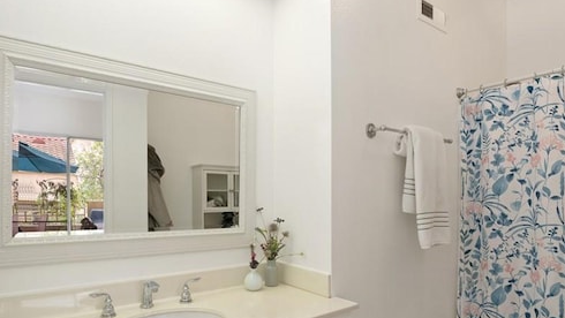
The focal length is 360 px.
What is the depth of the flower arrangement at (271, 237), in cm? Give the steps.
Edge pixels: (260, 207), (275, 260)
Physical span ≈ 28.9 cm
Span in the image = √((275 − 260)² + (260 − 207)²) = 55 px
Depth = focal length × physical span ÷ span in the image = 360 × 28.9 ÷ 55 = 189.2 cm
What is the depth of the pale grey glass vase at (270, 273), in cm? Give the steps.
Edge pixels: (270, 260), (272, 287)
Physical span ≈ 13.6 cm
Span in the image = √((272 − 270)² + (287 − 260)²) = 27 px
Depth = focal length × physical span ÷ span in the image = 360 × 13.6 ÷ 27 = 181.3 cm
